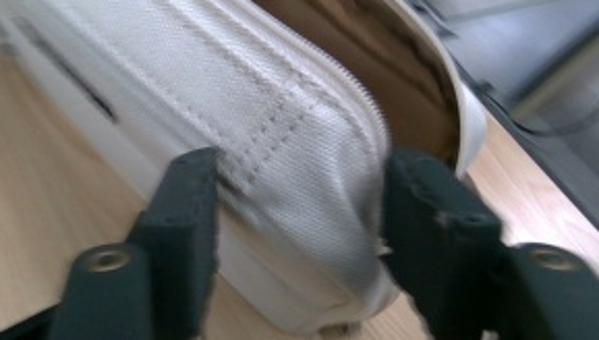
> Next: the spot at [568, 173] or the case located at [241, 86], which is closer to the camera? Reply in plain English.
Of the spot at [568, 173] and the case located at [241, 86], the lower depth value goes to the case located at [241, 86].
> Find the distance between the spot at [384, 268] and the camera. Reply in plain English.
Relative to the camera, the spot at [384, 268] sits at a depth of 4.1 inches.
> Compute the norm of the vector from the case located at [241, 86] to the spot at [544, 142]. Reply in plain English.
A string stretched from the case located at [241, 86] to the spot at [544, 142] would measure 64.4 inches.
> In terms of distance from the camera, does the spot at [544, 142] exceed the spot at [131, 258]?
Yes
> Need to know if the spot at [332, 266] is further from the camera than the spot at [554, 11].
No
